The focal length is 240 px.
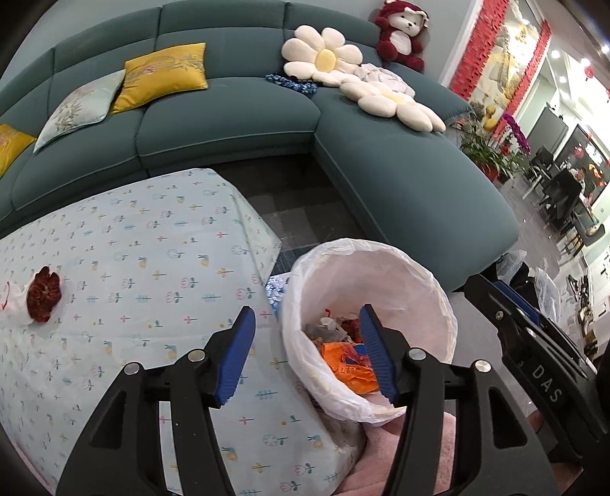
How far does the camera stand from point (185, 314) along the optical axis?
256mm

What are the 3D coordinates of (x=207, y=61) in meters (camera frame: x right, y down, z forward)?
(-0.492, -0.933, 0.818)

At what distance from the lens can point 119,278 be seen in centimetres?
25.6

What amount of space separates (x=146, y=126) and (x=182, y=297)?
0.700 meters

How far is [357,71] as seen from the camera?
1082 millimetres

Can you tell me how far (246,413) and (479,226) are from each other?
74.8cm

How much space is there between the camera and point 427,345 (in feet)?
1.044

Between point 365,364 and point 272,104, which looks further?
point 272,104

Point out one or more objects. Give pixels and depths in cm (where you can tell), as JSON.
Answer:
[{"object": "white-lined round trash bin", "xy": [385, 275], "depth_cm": 38.3}, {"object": "dark red crumpled flower-like scrap", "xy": [43, 295]}, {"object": "table", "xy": [153, 244], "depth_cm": 30.0}]

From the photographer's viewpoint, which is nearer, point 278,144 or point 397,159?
point 397,159

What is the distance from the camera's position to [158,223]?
32.3cm

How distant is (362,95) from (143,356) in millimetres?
1059

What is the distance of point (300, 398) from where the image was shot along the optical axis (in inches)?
8.93

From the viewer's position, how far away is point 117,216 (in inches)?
12.30

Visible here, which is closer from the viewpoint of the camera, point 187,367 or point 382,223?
point 187,367

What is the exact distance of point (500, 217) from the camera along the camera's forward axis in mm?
658

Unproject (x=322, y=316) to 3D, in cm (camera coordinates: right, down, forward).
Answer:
(3.2, 13.4, 44.9)

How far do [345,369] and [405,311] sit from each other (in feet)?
0.481
